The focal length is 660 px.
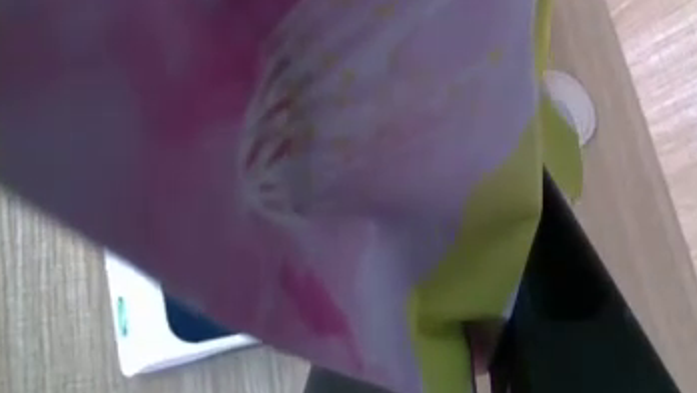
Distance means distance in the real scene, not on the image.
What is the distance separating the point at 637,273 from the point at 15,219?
0.353 metres

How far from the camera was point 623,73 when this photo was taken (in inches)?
18.11

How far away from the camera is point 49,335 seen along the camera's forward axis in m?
0.288

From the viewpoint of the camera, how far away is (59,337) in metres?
0.289

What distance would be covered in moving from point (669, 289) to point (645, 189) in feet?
0.223

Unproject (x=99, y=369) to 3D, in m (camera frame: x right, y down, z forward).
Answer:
(-0.107, 0.074, 0.291)

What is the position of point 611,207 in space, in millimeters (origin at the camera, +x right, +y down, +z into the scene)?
(172, 7, 421)

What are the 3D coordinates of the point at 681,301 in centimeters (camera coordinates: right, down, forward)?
(21.7, 6.9, 41.9)

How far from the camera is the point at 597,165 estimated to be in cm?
42.8

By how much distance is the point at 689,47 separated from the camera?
1.351 ft

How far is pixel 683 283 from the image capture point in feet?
1.392

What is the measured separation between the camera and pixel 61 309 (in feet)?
0.957

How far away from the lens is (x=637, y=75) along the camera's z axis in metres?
0.454

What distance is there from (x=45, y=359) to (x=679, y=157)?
0.391 meters

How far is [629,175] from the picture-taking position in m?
0.435
